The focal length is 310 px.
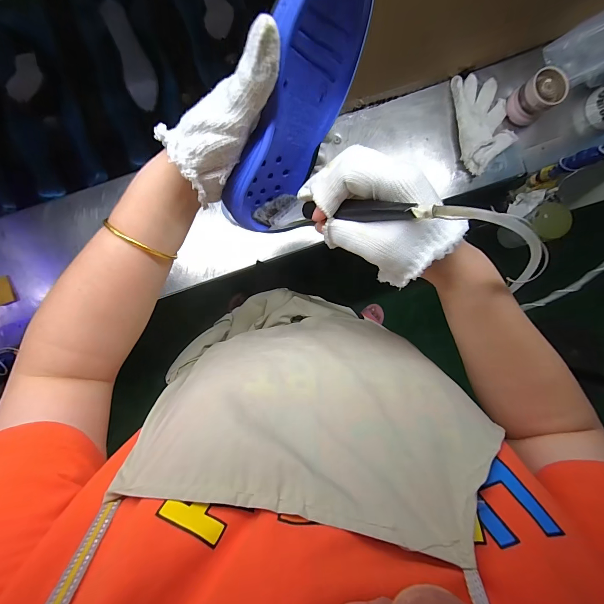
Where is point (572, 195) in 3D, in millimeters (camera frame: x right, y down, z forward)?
(811, -321, 927)

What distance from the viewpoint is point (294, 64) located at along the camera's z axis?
217 millimetres

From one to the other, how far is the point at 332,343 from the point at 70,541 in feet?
0.68

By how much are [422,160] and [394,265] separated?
0.48 m

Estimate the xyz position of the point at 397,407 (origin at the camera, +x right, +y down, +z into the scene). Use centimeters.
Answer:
(6.5, 7.2, 21.1)

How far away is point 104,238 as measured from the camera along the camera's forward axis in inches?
9.55

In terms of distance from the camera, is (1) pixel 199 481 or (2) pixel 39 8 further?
(2) pixel 39 8

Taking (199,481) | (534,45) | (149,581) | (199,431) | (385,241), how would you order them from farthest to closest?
(534,45) > (385,241) > (199,431) > (199,481) > (149,581)

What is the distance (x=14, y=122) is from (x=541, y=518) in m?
0.97

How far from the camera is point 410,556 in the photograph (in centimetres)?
14.2

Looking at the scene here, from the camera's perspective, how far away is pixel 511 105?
23.13 inches

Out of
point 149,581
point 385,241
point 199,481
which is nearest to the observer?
point 149,581

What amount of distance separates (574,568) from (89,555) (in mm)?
228

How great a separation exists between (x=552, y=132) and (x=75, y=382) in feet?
3.07

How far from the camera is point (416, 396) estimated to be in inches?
8.68

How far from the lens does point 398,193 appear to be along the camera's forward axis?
0.715 feet

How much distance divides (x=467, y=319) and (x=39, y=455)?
0.31 metres

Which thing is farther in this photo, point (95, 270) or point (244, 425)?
point (95, 270)

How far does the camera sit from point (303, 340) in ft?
0.93

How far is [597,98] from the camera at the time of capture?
0.58 meters

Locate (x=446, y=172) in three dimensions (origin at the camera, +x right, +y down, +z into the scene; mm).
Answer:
(281, -252, 601)

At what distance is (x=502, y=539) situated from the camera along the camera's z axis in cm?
15.4

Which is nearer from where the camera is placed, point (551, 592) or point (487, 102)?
point (551, 592)
